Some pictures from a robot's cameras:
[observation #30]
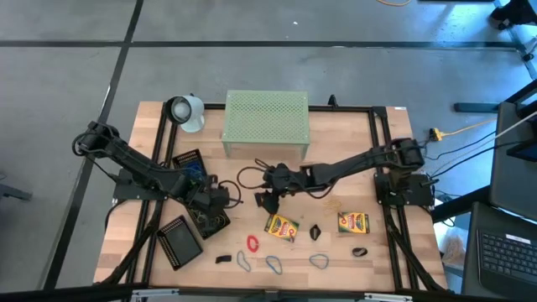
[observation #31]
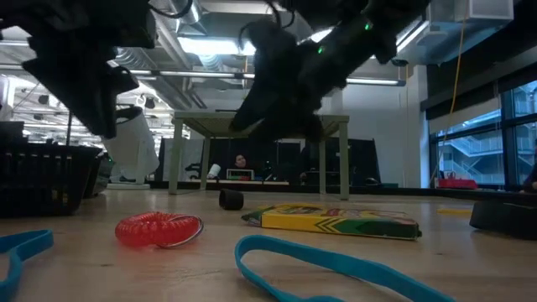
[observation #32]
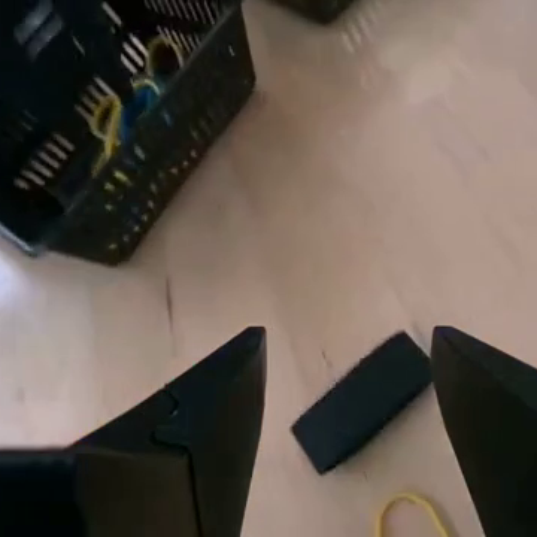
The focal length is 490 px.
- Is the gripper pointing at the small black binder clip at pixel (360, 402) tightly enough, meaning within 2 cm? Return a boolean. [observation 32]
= False
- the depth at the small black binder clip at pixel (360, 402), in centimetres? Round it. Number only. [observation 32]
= 17
